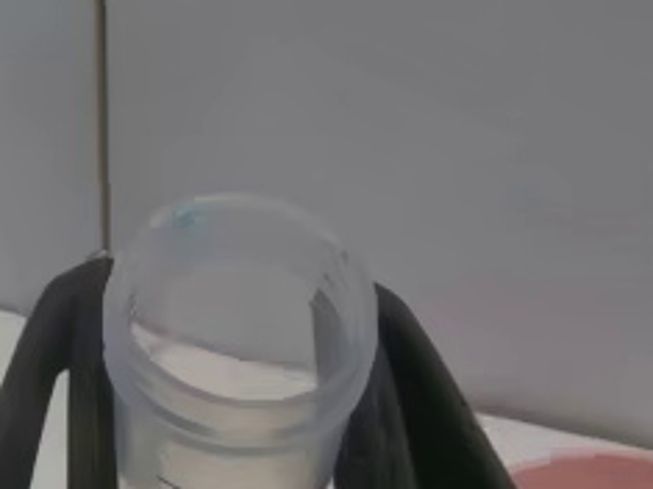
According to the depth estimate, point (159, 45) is 12.3 inches from the camera.
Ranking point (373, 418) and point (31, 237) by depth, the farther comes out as point (31, 237).
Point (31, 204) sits 14.6 inches from the camera.
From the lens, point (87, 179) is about 14.1 inches away.
